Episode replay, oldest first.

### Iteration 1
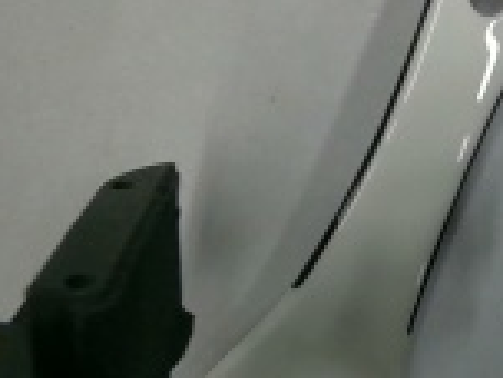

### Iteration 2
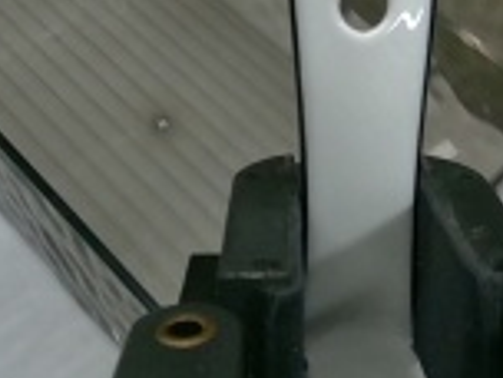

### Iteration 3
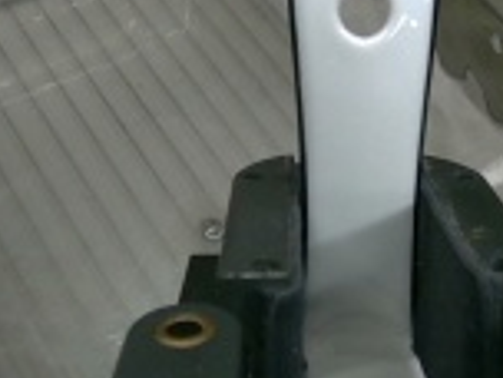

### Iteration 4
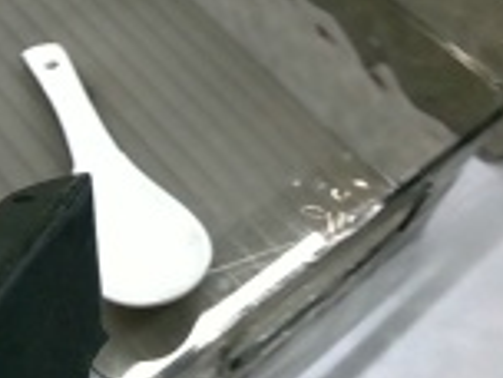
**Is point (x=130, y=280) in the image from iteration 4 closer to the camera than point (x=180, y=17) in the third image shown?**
yes

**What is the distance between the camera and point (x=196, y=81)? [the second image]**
about 33.2 cm

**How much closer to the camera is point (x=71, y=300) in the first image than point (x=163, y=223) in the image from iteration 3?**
16.0 cm

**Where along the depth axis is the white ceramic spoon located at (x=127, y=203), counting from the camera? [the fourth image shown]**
about 25.1 cm

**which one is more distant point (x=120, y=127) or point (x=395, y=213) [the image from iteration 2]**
point (x=120, y=127)

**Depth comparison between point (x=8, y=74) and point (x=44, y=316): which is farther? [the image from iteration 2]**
point (x=8, y=74)

